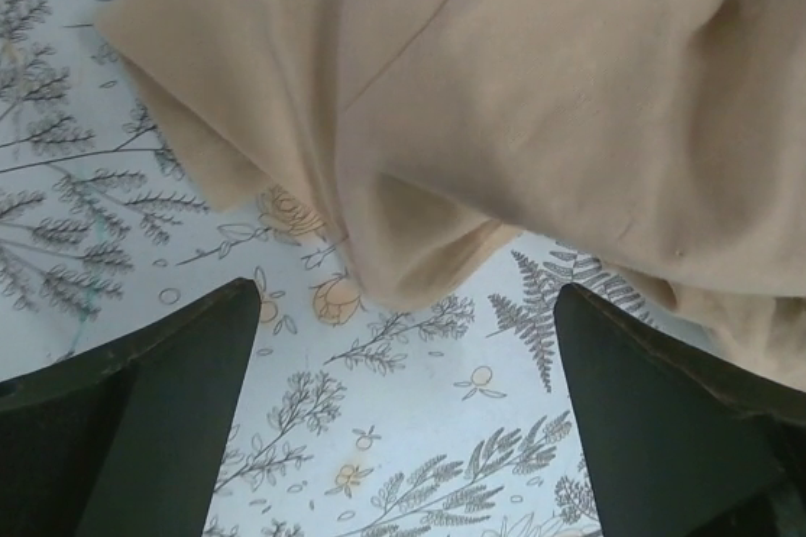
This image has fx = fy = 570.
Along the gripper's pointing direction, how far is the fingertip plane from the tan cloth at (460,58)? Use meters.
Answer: 0.040 m.
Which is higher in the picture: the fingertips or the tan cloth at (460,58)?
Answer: The tan cloth at (460,58).
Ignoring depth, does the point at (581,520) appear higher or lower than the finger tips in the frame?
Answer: Lower.
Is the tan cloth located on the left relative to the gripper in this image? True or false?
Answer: False.
